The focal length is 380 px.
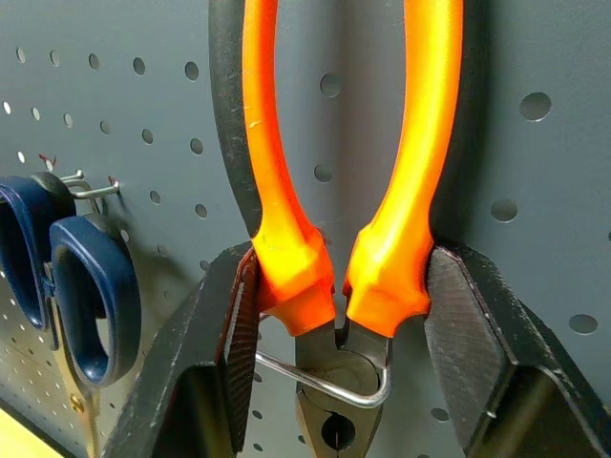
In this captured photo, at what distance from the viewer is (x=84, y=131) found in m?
0.158

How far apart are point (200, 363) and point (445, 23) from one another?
74 mm

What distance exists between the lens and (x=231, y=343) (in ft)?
0.213

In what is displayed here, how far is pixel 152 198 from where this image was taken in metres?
0.152

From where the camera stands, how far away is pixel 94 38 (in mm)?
134

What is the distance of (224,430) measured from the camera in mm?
67

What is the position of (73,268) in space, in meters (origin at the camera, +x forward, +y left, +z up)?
(0.136, 0.082, -0.014)

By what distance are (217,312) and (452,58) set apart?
0.064m

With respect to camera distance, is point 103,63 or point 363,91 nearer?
point 363,91

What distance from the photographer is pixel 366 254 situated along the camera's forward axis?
8.2 cm

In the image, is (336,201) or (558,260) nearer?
(558,260)

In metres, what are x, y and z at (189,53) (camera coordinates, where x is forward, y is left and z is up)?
(0.116, 0.034, 0.054)

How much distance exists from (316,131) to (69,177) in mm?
123

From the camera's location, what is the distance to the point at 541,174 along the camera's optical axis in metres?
0.087

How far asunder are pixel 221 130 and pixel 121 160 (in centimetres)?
9.5

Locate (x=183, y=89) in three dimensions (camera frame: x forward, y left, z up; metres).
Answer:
(0.123, 0.038, 0.046)

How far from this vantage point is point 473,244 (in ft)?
0.318

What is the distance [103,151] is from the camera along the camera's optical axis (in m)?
0.156

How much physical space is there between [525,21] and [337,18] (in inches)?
1.67

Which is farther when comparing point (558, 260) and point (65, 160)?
point (65, 160)

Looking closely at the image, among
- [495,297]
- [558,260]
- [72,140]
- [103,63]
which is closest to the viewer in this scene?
[495,297]

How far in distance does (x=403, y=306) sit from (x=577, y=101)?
0.057m

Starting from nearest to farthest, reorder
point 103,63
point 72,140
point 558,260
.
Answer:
point 558,260 < point 103,63 < point 72,140
